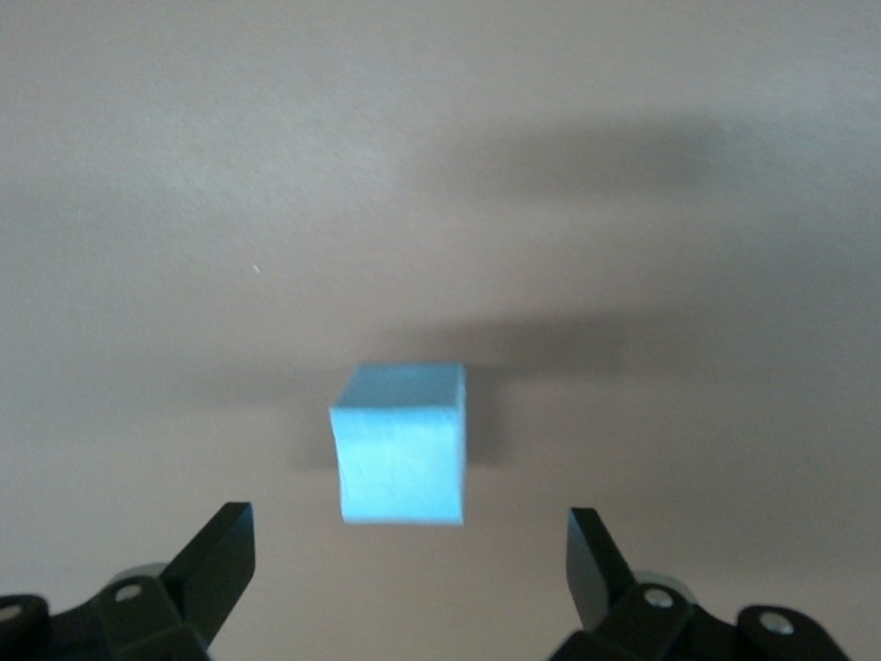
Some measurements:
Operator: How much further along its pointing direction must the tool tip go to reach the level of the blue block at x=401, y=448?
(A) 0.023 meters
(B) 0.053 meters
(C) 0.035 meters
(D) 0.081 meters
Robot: (D) 0.081 meters
